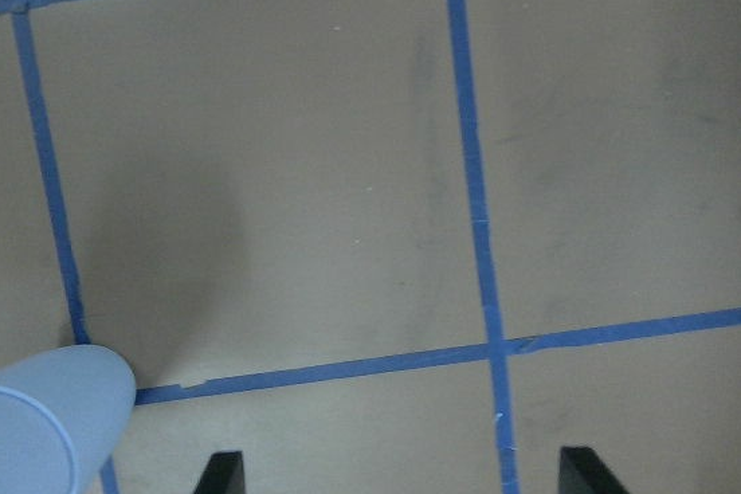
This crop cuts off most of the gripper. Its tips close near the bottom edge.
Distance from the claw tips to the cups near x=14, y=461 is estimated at 7.0 in.
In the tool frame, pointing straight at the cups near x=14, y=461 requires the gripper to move down.
